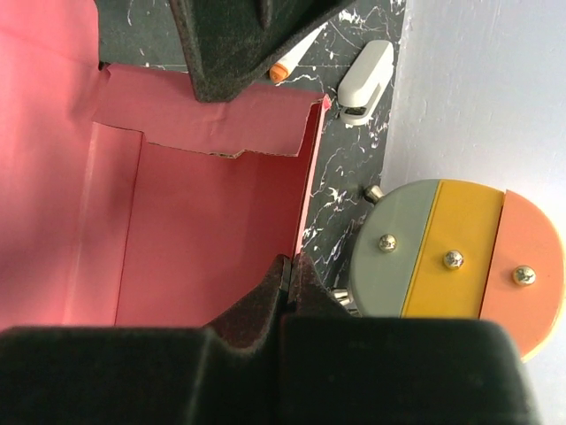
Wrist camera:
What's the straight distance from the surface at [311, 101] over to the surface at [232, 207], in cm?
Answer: 5
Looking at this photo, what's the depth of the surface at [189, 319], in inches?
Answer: 6
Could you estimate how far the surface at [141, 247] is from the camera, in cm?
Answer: 16
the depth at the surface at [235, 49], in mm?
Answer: 114
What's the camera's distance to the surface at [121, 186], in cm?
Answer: 16
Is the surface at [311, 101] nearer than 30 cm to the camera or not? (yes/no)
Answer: yes
